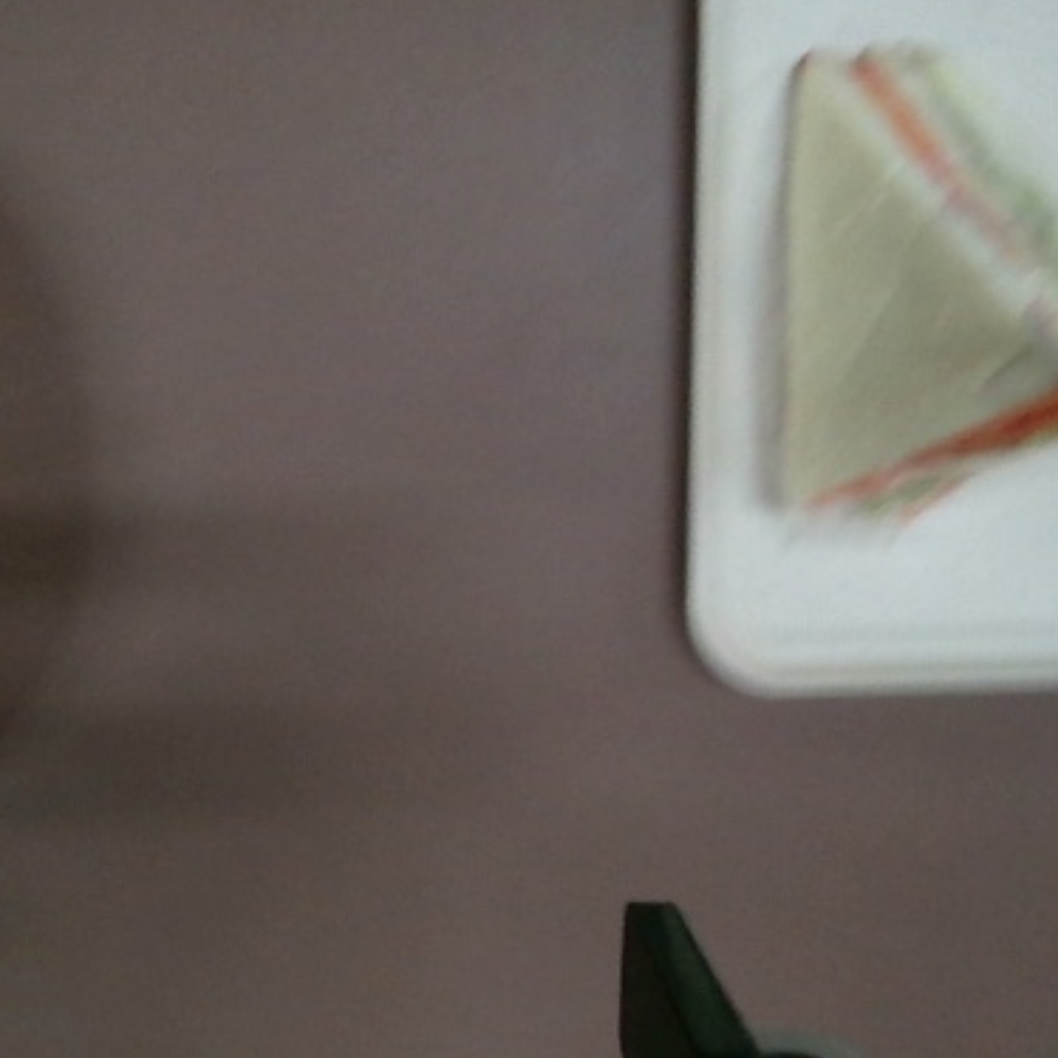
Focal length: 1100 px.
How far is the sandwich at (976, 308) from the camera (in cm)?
35.4
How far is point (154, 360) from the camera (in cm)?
37.3
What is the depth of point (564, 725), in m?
0.40
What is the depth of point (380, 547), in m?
0.38
